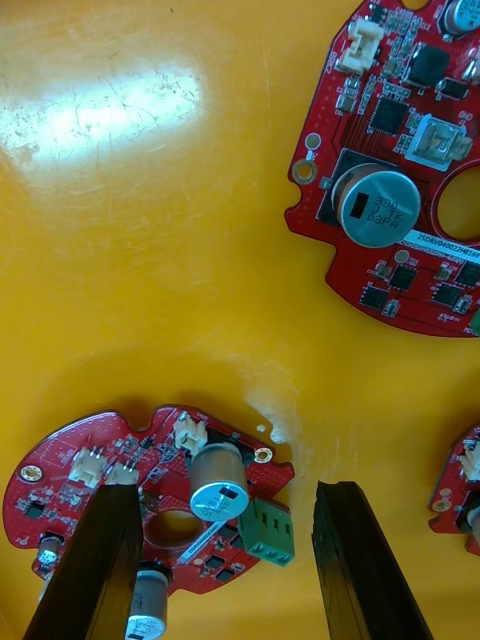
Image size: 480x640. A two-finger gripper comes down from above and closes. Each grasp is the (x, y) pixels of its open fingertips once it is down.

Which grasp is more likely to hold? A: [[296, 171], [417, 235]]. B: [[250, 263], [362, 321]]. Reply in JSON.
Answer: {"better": "A", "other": "misses"}

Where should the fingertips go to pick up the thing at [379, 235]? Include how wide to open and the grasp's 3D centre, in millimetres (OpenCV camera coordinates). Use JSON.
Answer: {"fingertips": [[325, 279], [401, 117]], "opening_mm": 38, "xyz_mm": [30, -24, 89]}

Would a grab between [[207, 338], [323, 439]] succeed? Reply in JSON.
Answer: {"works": false, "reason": "misses"}

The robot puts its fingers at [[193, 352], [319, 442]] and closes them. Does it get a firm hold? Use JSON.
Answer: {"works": false, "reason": "misses"}

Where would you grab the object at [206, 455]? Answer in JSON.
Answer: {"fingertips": [[162, 496], [246, 415]]}

